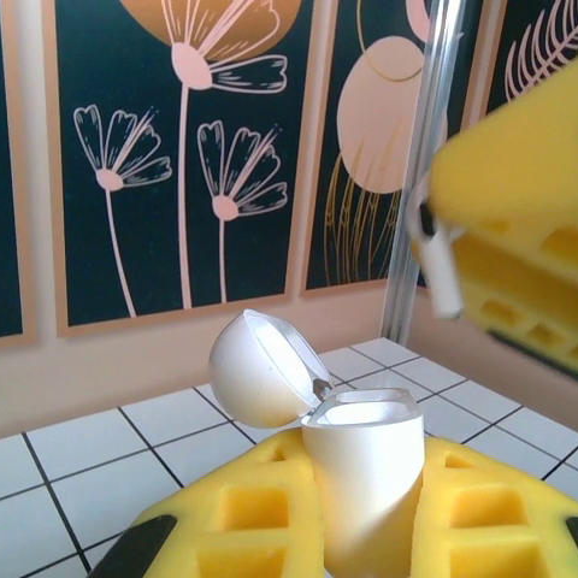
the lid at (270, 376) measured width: 2 centimetres
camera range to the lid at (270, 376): 8 centimetres
